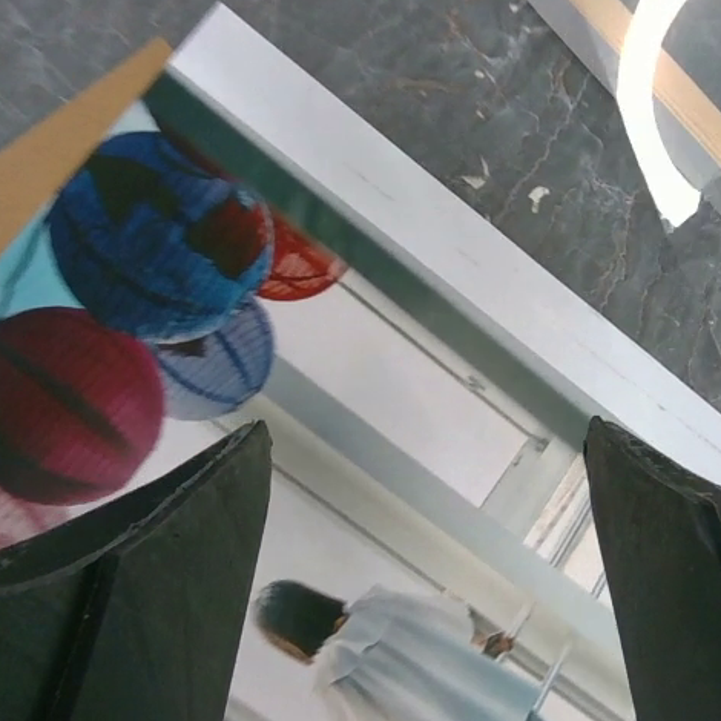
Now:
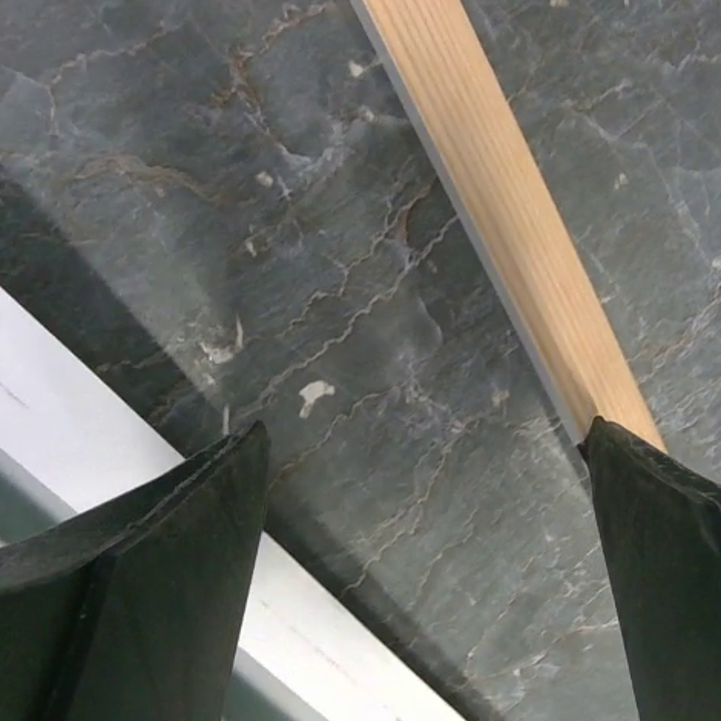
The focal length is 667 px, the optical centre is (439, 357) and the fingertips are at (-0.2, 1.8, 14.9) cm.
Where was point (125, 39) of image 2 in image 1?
[391, 18]
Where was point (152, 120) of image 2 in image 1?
[413, 56]
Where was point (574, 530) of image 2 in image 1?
out of view
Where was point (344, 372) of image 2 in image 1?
[552, 178]
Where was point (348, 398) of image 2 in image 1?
[558, 194]
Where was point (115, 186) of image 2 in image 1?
[398, 95]
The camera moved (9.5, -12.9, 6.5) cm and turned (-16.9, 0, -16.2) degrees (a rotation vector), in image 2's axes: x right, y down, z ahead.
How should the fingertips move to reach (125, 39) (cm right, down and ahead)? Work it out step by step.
Same point in image 1: (391, 18)
Lens distortion: small
With the camera's turn undone = (391, 18) rotated by (16.9, 0, 16.2) degrees = (531, -281)
Disparity in x = 531 - 125 = 406 px
Pixels from centre = 531 - 439 = 92 px
Depth = (focal length · move right - pixels from centre · move ahead) / disparity = (667 · 9.5 - 92 · 6.5) / 406 = (6336.5 - 598) / 406 = 5738.5 / 406 = 14.1 cm
Right of the camera = (x - centre x) · depth / focal length = (125 - 439) · 14.1 / 667 = -6.6 cm
Down from the camera = (y - centre y) · depth / focal length = (39 - 357) · 14.1 / 667 = -6.7 cm
Offset = (right, down, depth) - fingertips = (-6.6, -6.7, 14.1) - (-0.2, 1.8, 14.9) = (-6.4, -8.5, -0.8) cm
If I closed now, would that point be between the fingertips? no
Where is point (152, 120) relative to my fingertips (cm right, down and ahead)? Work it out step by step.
Same point in image 1: (413, 56)
Lens distortion: small
With the camera's turn undone = (413, 56) rotated by (16.9, 0, 16.2) degrees = (542, -218)
Disparity in x = 542 - 152 = 390 px
Pixels from centre = 542 - 439 = 103 px
Depth = (focal length · move right - pixels from centre · move ahead) / disparity = (667 · 9.5 - 103 · 6.5) / 390 = (6336.5 - 669.5) / 390 = 5667 / 390 = 14.5 cm
Right of the camera = (x - centre x) · depth / focal length = (152 - 439) · 14.5 / 667 = -6.2 cm
Down from the camera = (y - centre y) · depth / focal length = (120 - 357) · 14.5 / 667 = -5.2 cm
Offset = (right, down, depth) - fingertips = (-6.2, -5.2, 14.5) - (-0.2, 1.8, 14.9) = (-6.0, -7.0, -0.4) cm
If I closed now, would that point be between the fingertips? no
